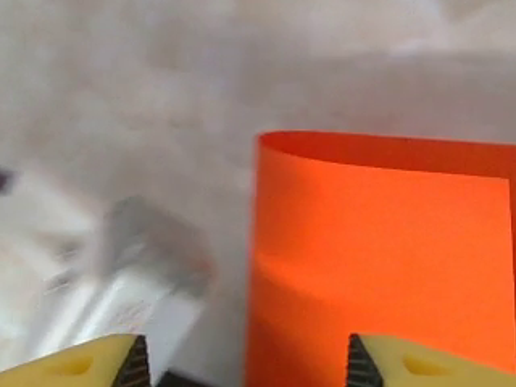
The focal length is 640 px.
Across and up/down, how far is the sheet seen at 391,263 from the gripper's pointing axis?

Right 42 millimetres, down 44 millimetres

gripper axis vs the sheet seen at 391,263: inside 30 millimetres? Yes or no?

No

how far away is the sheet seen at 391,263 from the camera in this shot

185 millimetres

